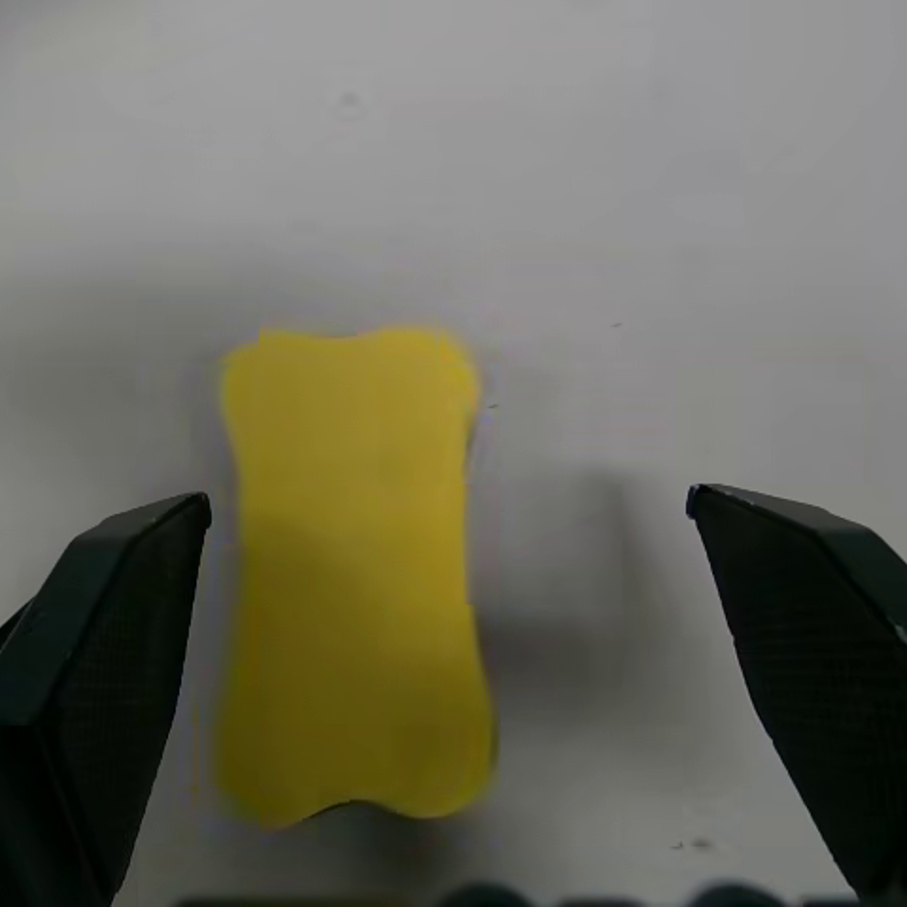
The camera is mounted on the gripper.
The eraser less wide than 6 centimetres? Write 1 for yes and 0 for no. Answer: 1
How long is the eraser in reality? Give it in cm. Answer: 6.3 centimetres
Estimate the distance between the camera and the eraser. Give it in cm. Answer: 9.8 centimetres
